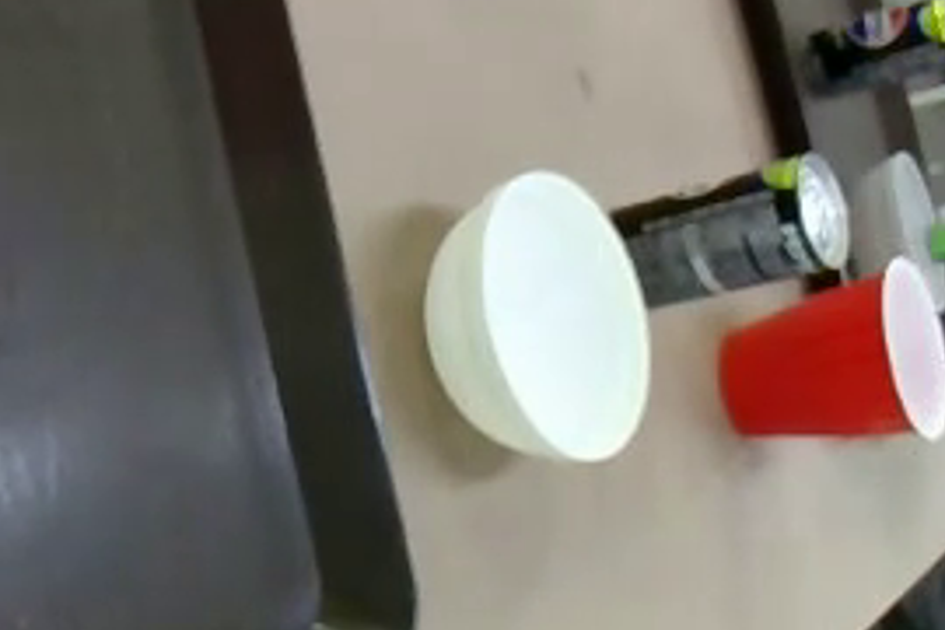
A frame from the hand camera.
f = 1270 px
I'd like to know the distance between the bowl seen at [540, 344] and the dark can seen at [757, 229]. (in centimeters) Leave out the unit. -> 13.3
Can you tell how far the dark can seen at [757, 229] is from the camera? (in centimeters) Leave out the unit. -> 53.4
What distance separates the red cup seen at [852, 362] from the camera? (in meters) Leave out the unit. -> 0.598
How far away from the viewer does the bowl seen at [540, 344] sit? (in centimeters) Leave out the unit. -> 46.9
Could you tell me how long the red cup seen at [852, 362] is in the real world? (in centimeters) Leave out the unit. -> 11.8
